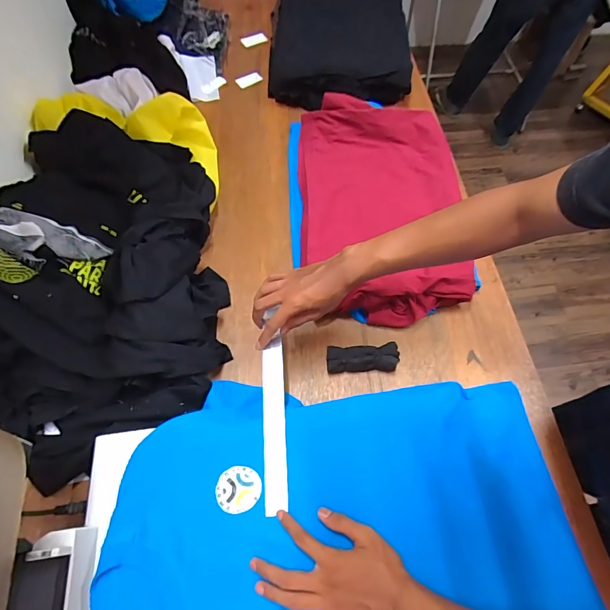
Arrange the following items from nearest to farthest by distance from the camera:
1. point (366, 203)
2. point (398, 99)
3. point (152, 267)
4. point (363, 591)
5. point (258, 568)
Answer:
1. point (363, 591)
2. point (258, 568)
3. point (152, 267)
4. point (366, 203)
5. point (398, 99)

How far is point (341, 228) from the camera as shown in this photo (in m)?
0.81

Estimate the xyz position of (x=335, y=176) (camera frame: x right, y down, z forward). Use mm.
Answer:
(76, -283, 853)

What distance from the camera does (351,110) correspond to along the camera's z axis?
880mm

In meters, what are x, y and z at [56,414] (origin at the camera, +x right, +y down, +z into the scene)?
(-0.393, 0.178, 0.625)

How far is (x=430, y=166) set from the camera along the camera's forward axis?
86.1 centimetres

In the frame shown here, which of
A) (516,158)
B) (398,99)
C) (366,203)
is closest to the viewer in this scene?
(366,203)

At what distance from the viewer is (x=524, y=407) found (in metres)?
0.59

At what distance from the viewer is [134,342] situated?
0.60m

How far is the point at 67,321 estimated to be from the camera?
62.9 cm

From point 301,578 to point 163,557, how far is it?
174 mm

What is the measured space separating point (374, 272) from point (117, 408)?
458mm

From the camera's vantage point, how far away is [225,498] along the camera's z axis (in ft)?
1.54

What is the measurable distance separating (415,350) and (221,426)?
358 mm

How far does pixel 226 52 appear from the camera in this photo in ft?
3.68

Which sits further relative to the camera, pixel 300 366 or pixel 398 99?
pixel 398 99

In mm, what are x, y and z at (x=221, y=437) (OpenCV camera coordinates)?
(-115, 188, 522)

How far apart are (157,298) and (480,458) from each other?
0.56 m

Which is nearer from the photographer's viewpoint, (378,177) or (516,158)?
(378,177)

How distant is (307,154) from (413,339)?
1.634 ft

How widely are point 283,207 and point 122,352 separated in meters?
0.46

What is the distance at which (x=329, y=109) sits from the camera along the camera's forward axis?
0.89 meters
